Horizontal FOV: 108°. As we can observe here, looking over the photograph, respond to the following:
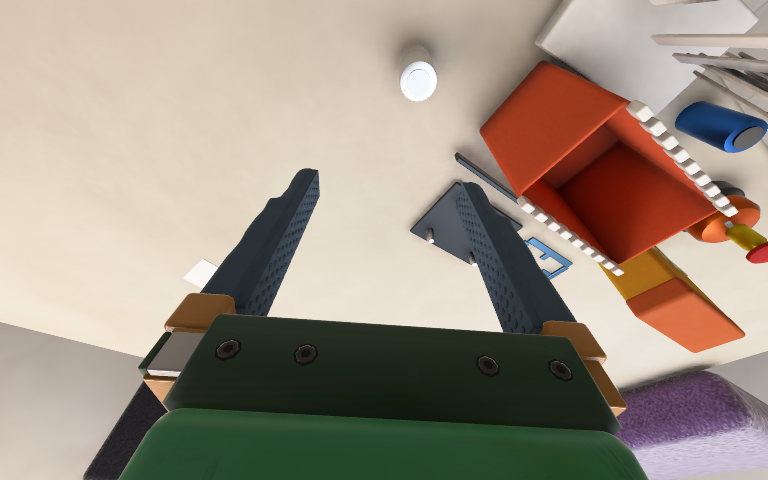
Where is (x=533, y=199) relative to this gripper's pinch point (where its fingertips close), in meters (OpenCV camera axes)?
(0.175, -0.018, 0.172)

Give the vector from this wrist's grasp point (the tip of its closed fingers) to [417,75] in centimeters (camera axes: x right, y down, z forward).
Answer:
(3.5, -15.7, 15.6)

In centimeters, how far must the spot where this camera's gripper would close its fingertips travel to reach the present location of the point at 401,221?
41.2

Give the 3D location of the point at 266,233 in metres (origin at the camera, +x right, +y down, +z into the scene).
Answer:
(-0.043, -0.002, 0.105)

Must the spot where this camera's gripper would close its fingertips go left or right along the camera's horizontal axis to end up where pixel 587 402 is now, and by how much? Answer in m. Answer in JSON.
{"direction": "right", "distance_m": 0.035}

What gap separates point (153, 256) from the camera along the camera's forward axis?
26.16 inches

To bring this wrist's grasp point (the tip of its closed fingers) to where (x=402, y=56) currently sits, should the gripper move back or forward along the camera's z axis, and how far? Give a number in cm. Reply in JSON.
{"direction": "forward", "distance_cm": 20.1}

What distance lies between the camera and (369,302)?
762 mm

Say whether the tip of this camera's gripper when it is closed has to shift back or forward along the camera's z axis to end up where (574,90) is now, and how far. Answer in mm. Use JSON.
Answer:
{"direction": "forward", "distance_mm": 136}

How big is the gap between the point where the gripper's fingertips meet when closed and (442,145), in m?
0.34

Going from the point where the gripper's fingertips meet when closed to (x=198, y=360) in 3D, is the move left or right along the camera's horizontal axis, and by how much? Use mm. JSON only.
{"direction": "left", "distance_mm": 38}

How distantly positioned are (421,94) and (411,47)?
0.08 metres

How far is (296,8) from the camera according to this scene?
35.6cm

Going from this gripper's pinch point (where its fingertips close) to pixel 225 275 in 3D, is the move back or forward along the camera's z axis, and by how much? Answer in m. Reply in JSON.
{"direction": "back", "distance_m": 0.080}

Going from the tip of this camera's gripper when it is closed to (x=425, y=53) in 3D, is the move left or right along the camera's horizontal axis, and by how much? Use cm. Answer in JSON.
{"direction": "right", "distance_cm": 4.8}

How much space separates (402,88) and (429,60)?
4.3cm

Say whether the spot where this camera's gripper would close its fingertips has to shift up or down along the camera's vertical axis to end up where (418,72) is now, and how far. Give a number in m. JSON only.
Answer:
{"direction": "up", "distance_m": 0.159}

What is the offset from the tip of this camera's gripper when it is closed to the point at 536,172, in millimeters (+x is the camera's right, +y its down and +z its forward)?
(156, -41, 131)

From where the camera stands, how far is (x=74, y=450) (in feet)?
4.35

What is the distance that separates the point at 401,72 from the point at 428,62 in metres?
0.03
